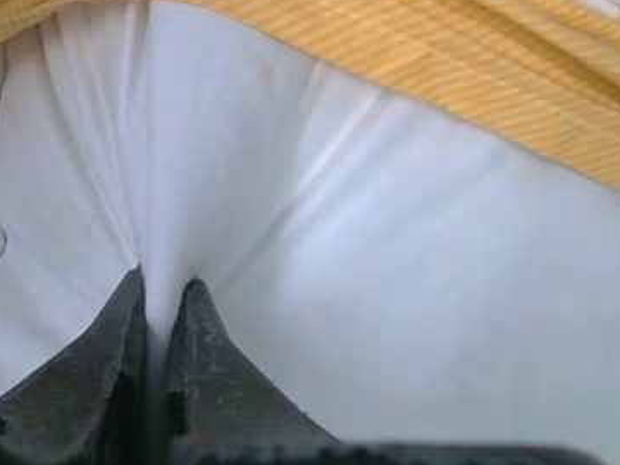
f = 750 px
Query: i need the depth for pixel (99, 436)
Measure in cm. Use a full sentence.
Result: The distance from the camera to pixel (99, 436) is 7.0 centimetres.
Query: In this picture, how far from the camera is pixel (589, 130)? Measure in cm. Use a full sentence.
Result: Relative to the camera, pixel (589, 130) sits at a depth of 17.8 centimetres.
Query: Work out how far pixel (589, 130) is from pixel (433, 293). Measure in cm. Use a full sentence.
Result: The Euclidean distance from pixel (589, 130) to pixel (433, 293) measures 5.2 centimetres.
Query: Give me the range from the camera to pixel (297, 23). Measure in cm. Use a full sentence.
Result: The distance from the camera to pixel (297, 23) is 15.5 centimetres.
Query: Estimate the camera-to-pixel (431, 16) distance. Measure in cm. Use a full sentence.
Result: Pixel (431, 16) sits 16.5 centimetres from the camera.
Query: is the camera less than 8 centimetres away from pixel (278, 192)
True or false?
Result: false
